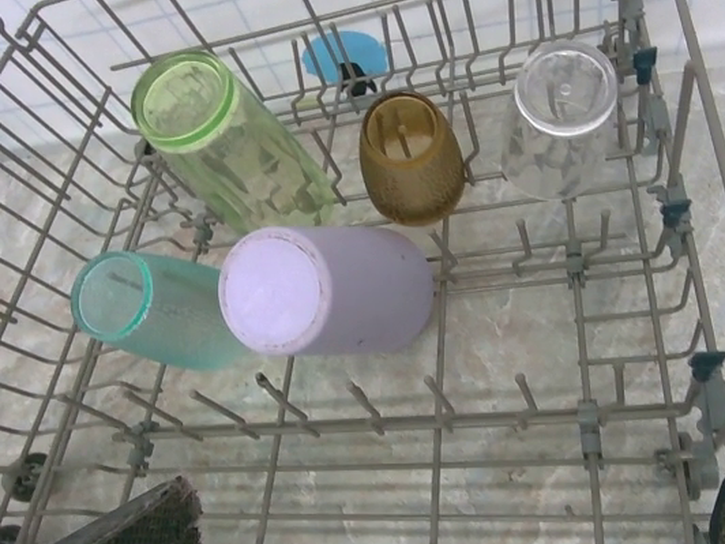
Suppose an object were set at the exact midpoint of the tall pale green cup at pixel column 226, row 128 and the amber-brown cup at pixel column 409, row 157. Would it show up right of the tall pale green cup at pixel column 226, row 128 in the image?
yes
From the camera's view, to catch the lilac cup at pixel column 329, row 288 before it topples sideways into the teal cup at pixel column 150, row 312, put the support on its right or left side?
left
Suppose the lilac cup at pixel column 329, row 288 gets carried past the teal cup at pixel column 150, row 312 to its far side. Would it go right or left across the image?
left
